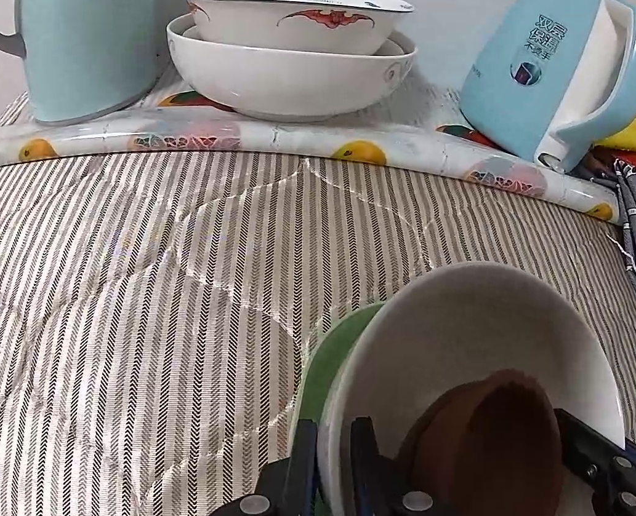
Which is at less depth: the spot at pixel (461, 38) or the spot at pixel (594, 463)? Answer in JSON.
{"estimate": "spot at pixel (594, 463)"}
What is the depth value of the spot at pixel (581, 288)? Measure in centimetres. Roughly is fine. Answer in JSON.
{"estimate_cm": 25}
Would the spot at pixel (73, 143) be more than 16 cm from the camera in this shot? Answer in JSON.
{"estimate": true}
